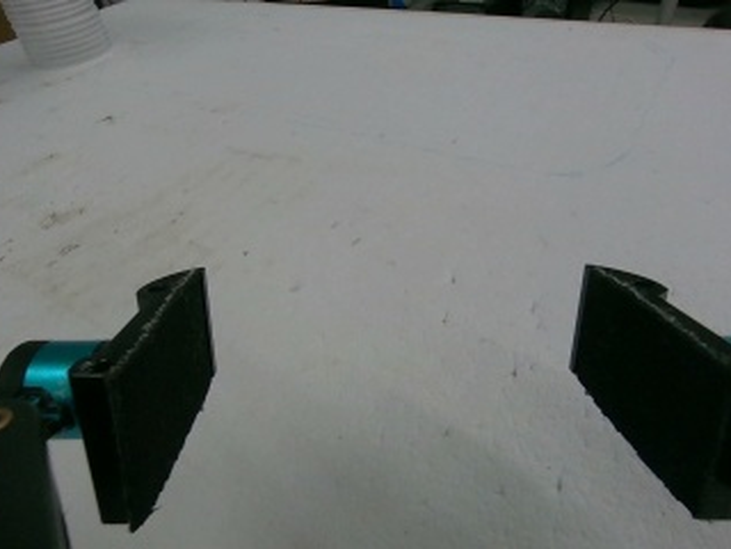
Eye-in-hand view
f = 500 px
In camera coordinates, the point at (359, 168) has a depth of 24 centimeters.
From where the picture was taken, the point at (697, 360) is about 7 centimeters away.
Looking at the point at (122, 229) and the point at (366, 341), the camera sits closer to the point at (366, 341).
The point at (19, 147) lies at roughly 30 centimeters from the camera.
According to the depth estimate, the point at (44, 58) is 40 centimeters from the camera.
